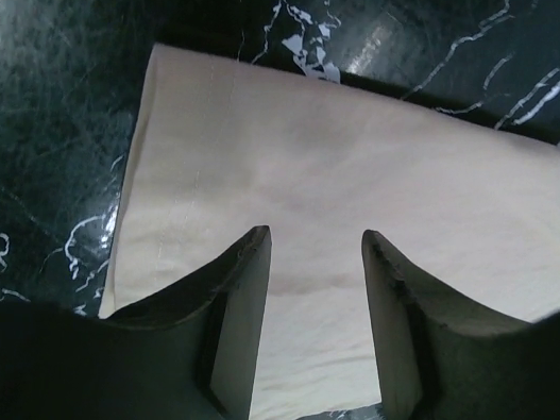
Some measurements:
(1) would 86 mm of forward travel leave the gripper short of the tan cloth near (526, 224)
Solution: No
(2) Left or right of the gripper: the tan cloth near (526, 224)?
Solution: right
